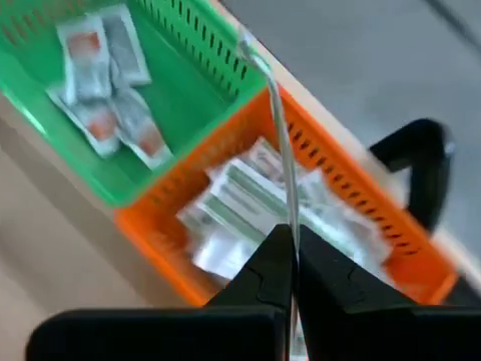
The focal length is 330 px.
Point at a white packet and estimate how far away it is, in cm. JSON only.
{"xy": [82, 35], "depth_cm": 21.6}
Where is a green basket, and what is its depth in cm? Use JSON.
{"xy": [0, 30], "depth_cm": 19.4}
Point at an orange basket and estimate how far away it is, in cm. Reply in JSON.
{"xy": [423, 274], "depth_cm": 18.5}
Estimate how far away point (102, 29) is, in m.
0.218
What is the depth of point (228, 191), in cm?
17.8
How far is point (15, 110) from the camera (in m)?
0.210
